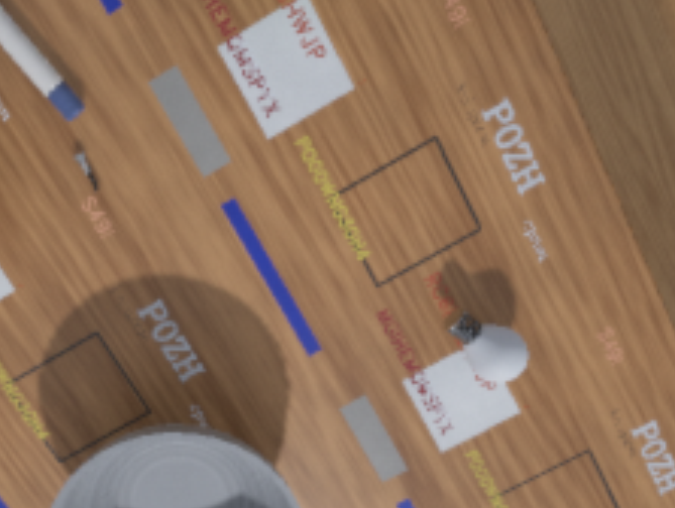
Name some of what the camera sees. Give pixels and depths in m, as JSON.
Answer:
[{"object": "bulb", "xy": [488, 346], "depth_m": 0.297}]

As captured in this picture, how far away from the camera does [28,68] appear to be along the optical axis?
24.5 centimetres

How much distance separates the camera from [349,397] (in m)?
0.312

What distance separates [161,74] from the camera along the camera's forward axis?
26.5cm

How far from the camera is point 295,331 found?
0.985 ft

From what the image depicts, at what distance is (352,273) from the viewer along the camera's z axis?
0.985 feet
